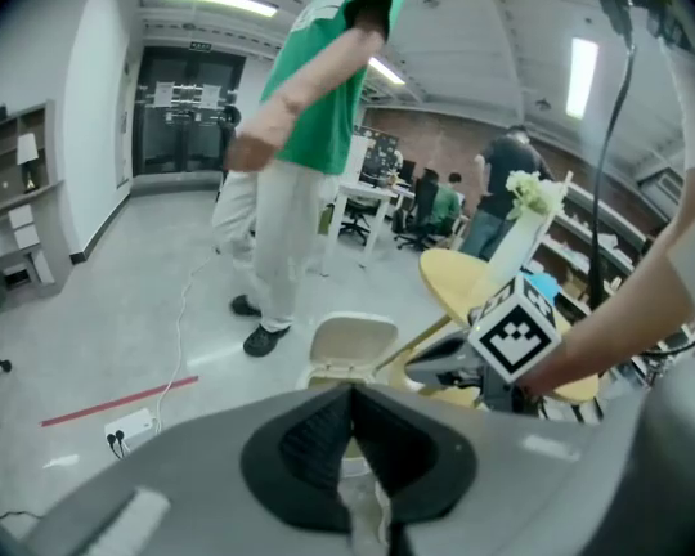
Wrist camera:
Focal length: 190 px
| distance camera to the surface at (261, 367) | 32.2 inches |
| camera distance the surface at (337, 274) minus the surface at (183, 368) | 40.7 inches |
| the bin at (350, 348) vs the surface at (403, 318) nearer camera | the bin at (350, 348) |
| d_depth(the surface at (233, 286), the surface at (277, 328)) | 11.9 inches |
| the surface at (420, 312) distance from viewpoint | 61.5 inches |
| spatial distance the bin at (350, 348) to the surface at (403, 318) | 42.7 inches |
| est. distance the surface at (183, 368) to the surface at (337, 274) | 51.2 inches |
